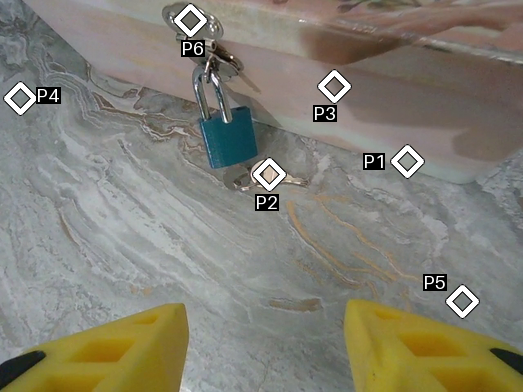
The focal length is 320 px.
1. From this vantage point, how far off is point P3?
11.2 cm.
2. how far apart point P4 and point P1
24.9 cm.
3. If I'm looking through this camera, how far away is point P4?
21.7 cm.
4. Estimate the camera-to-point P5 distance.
13.7 cm.
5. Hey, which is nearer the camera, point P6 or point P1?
Point P6.
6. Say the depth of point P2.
16.8 cm.
